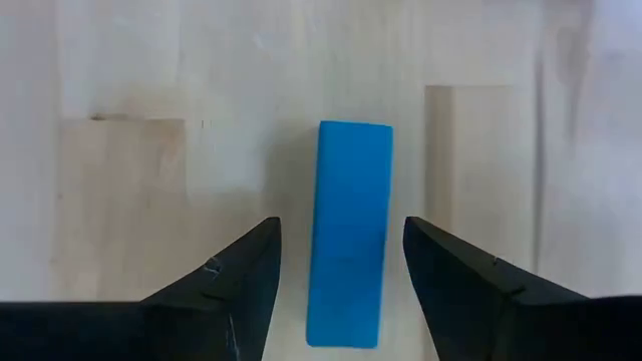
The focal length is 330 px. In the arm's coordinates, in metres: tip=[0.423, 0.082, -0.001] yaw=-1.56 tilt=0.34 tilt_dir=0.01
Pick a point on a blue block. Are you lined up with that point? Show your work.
Blue block: pixel (350, 233)
Going straight down, the gripper lands at: (350, 232)
Offset right in the picture ≈ -0.001 m
Offset up in the picture ≈ 0.001 m
Picture right, in the arm's axes = (cos(yaw), sin(yaw)) = (cos(-1.56), sin(-1.56)) = (0.011, -1.000)
Picture up, in the arm's axes = (-sin(yaw), cos(yaw)) = (1.000, 0.011)
Move = offset right * picture right + offset up * picture up = -0.001 * (0.011, -1.000) + 0.001 * (1.000, 0.011) = (0.001, 0.001) m
New position = tip + move = (0.423, 0.082) + (0.001, 0.001) = (0.424, 0.083) m
Length of the move = sqrt(0.001^2 + 0.001^2) = 0.001 m
Lined up (within 0.02 m)? 0.001 < 0.02, so yes
